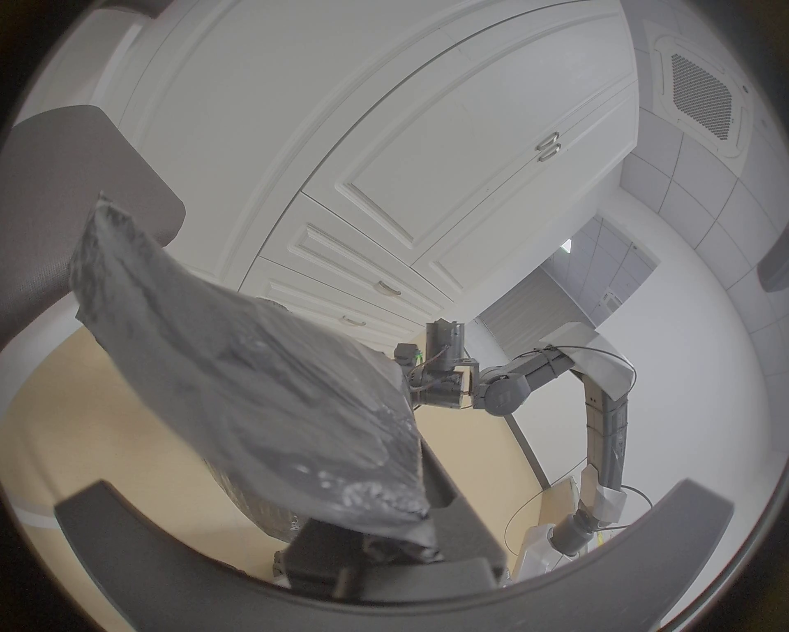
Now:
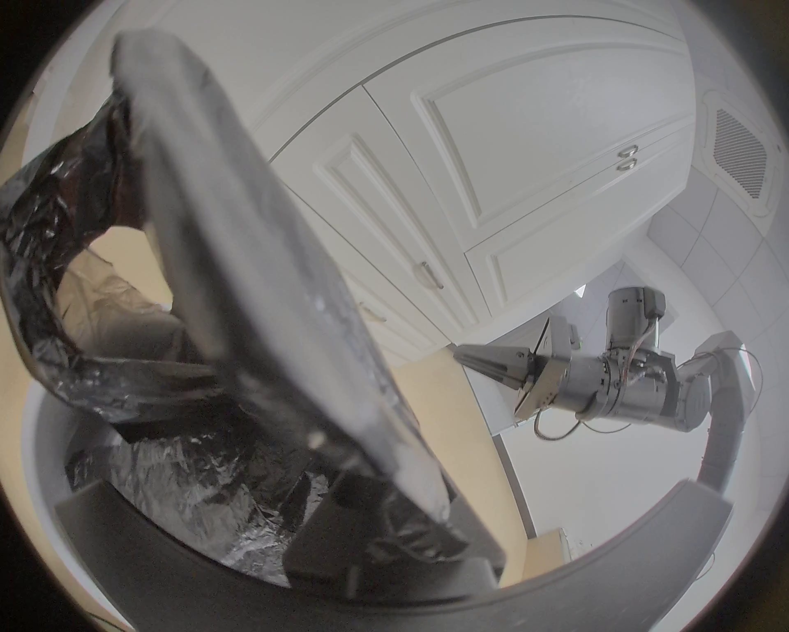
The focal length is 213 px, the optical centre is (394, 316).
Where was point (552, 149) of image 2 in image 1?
[459, 175]
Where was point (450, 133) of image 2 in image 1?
[370, 199]
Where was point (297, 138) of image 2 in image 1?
[272, 235]
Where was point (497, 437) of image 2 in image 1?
hidden
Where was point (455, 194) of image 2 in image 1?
[387, 235]
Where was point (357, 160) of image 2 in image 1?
[314, 237]
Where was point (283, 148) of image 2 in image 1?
[265, 242]
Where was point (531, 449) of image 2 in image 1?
[532, 405]
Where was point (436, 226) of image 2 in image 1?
[381, 258]
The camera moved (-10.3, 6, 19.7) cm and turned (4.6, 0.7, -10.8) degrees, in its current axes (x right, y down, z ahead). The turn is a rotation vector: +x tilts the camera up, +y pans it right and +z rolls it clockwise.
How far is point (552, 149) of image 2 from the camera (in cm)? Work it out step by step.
Match in image 1: (459, 175)
Lens distortion: too large to triangulate
Depth ≈ 30.3 cm
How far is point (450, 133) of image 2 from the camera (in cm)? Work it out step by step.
Match in image 1: (370, 199)
Lens distortion: too large to triangulate
Depth ≈ 27.5 cm
